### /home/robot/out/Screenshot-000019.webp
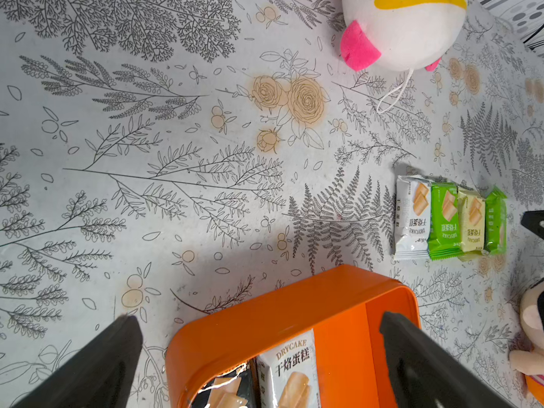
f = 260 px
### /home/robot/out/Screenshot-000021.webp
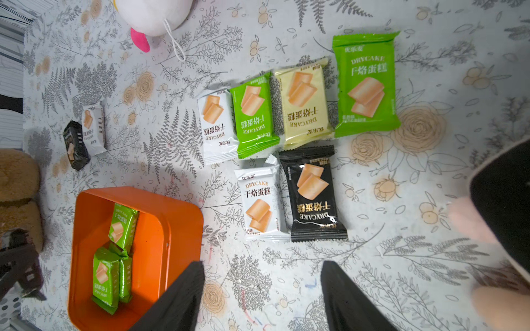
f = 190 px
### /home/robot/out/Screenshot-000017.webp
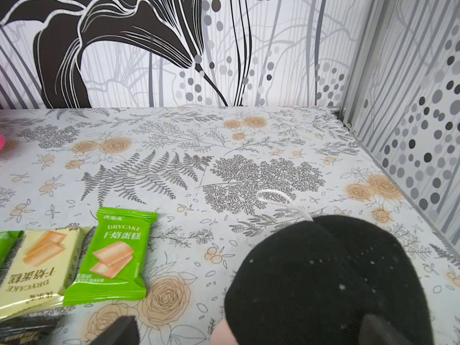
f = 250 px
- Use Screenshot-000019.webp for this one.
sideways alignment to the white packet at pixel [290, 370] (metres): 0.024 right
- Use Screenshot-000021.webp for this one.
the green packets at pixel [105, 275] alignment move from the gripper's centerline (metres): 0.237 left, then 0.175 down
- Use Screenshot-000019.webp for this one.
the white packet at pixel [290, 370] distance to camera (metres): 0.181
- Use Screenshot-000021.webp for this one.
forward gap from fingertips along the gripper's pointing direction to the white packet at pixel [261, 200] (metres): 0.101
